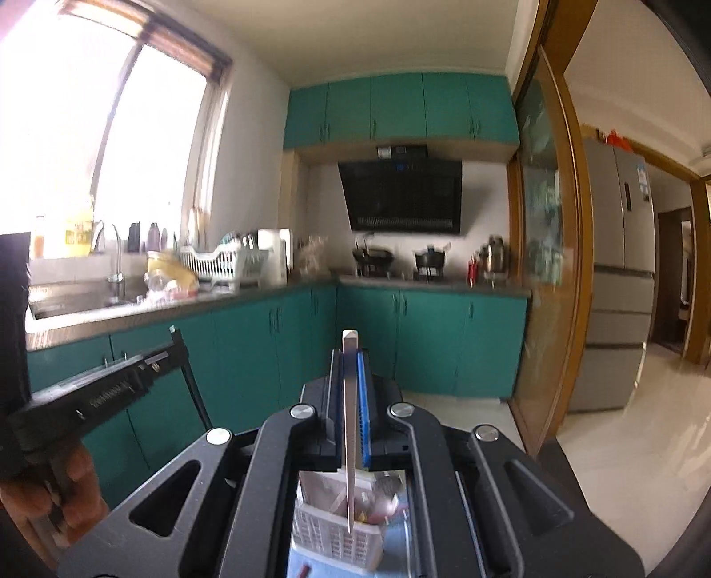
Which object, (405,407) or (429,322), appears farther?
(429,322)

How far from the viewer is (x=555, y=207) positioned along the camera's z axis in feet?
3.67

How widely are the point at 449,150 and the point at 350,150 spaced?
0.78 m

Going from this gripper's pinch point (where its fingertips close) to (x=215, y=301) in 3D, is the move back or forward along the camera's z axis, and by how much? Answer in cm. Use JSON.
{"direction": "forward", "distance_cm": 68.9}

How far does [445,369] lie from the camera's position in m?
1.70

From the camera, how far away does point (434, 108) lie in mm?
1610

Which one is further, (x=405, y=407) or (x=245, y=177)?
(x=245, y=177)

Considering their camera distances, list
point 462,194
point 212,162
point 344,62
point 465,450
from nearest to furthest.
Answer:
point 465,450 → point 212,162 → point 344,62 → point 462,194

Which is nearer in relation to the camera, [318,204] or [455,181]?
[455,181]

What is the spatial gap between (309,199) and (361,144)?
2.481ft

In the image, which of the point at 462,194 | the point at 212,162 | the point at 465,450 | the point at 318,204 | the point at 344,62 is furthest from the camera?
the point at 318,204

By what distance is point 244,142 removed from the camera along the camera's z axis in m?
1.57

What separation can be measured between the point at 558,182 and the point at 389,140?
1219mm

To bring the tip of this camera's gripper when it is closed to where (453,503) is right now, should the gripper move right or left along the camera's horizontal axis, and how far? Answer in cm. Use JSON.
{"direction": "right", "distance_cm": 2.1}

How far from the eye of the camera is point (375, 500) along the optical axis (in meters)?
0.28

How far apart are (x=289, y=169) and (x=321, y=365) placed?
152.2 cm

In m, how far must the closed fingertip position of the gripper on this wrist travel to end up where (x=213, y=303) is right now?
0.81

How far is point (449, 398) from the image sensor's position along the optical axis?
1.73 m

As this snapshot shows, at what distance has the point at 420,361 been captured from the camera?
1744 millimetres

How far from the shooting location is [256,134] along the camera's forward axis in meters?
1.67

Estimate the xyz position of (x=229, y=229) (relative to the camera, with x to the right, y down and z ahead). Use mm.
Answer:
(-773, -376, 1581)

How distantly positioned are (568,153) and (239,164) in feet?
6.23

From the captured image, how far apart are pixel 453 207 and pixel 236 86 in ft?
5.92

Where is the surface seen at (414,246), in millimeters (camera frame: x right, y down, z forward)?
(502, -346, 2167)

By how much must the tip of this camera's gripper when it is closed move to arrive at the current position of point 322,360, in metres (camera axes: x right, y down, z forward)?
(-0.189, 0.418, 1.570)

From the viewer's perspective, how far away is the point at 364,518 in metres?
0.27

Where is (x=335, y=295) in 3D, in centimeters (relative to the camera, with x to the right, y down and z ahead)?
(-11.5, 4.4, 184.9)
